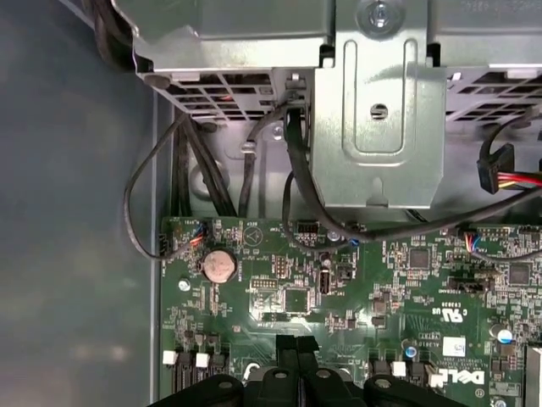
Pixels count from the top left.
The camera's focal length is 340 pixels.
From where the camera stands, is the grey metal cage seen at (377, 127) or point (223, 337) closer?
grey metal cage seen at (377, 127)
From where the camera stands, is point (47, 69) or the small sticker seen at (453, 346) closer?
point (47, 69)
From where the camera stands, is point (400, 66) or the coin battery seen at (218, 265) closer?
point (400, 66)
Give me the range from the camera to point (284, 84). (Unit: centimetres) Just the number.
14.6
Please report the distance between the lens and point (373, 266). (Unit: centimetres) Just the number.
20.5
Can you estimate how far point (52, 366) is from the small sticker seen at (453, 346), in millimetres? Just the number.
210
